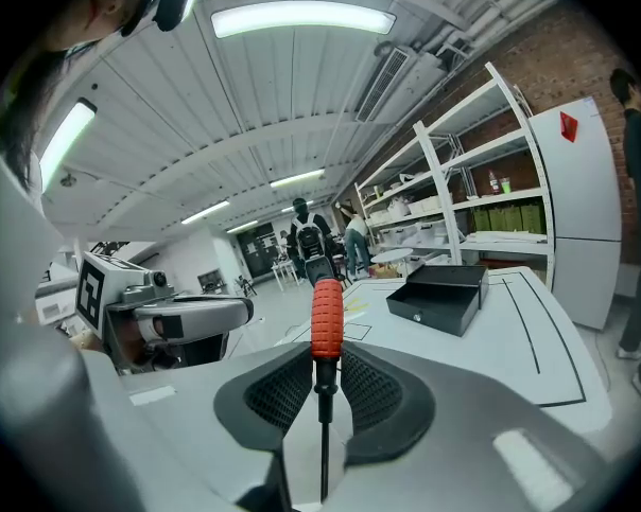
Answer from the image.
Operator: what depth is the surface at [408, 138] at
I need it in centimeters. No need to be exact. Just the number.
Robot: 214
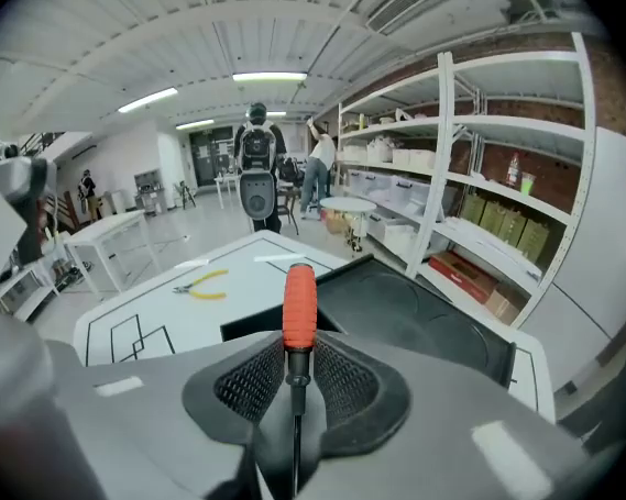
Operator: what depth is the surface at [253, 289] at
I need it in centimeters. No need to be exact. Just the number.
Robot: 31
